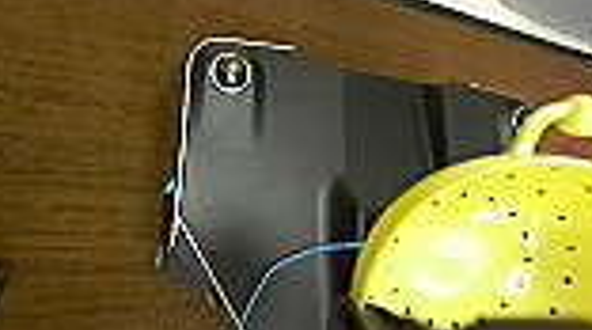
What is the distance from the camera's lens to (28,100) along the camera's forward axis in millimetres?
610

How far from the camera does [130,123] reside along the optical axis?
64.4 cm

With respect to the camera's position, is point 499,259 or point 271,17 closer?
point 499,259

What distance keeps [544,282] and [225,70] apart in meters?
0.409

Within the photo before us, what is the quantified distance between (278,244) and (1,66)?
0.592 metres

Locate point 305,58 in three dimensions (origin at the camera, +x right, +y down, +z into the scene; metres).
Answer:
(0.014, -0.157, 0.508)

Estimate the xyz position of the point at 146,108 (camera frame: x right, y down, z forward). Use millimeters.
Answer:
(-286, -109, 653)

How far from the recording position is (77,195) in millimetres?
613

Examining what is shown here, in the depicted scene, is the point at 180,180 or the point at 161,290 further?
the point at 161,290

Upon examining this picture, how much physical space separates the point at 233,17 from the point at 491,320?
2.520ft

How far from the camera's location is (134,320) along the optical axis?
2.146ft

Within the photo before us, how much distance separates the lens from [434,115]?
1.986 feet

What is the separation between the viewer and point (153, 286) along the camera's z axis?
0.650 metres

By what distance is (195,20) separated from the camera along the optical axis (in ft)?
2.336

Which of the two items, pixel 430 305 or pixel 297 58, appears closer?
pixel 430 305

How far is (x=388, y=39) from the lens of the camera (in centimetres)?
85.1

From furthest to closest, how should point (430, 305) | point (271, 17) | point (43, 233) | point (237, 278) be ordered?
point (271, 17), point (43, 233), point (237, 278), point (430, 305)

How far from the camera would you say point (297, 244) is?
441 millimetres

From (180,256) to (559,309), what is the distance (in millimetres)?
368

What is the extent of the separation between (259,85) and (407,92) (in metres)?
0.296

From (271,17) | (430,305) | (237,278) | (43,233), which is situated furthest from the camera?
(271,17)

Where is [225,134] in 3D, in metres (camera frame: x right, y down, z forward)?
(-0.092, -0.040, 0.448)

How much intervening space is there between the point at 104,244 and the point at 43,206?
0.400 ft
